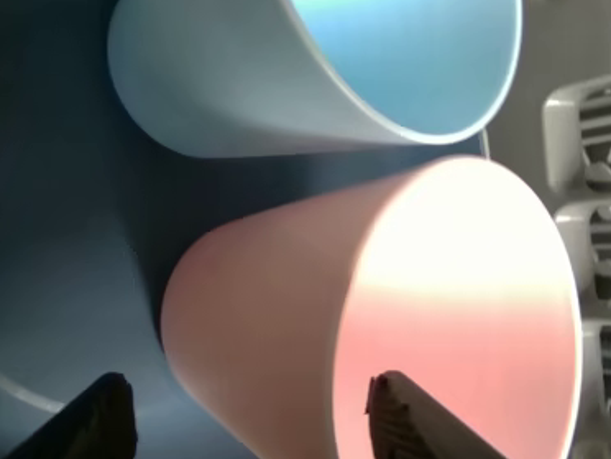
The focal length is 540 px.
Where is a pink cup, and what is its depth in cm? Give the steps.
Location: (398, 275)
Endpoints: (170, 360), (577, 314)
Apparent size = sqrt((577 - 170)**2 + (360 - 314)**2) = 410 px
True size ~ 9.8 cm
Depth = focal length * true size / apparent size = 540 * 9.8 / 410 = 12.9 cm
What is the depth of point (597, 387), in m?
0.180
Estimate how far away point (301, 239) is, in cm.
10.0
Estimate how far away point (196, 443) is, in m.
0.156
